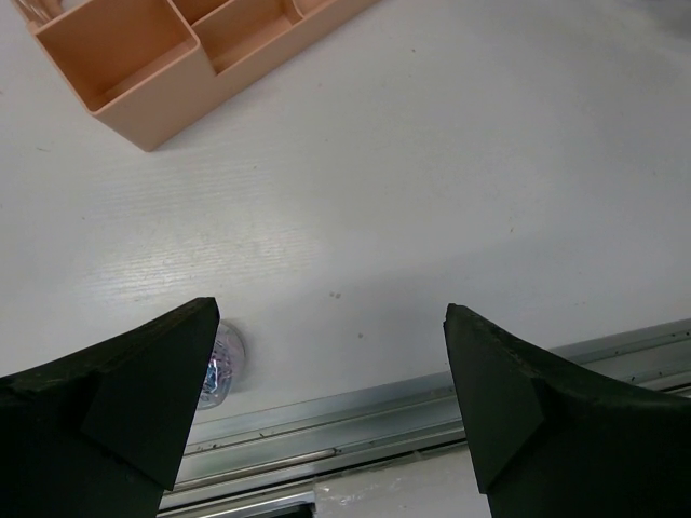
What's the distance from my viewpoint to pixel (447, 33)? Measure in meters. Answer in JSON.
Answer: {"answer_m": 0.372}
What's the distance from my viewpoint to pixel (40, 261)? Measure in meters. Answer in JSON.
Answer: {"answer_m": 0.342}
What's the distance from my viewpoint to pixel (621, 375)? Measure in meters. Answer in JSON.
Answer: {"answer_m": 0.385}
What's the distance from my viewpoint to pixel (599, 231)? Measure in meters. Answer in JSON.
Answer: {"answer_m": 0.378}
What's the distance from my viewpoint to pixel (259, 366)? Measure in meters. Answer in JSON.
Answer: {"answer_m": 0.353}
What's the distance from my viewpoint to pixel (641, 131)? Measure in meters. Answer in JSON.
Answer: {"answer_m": 0.384}
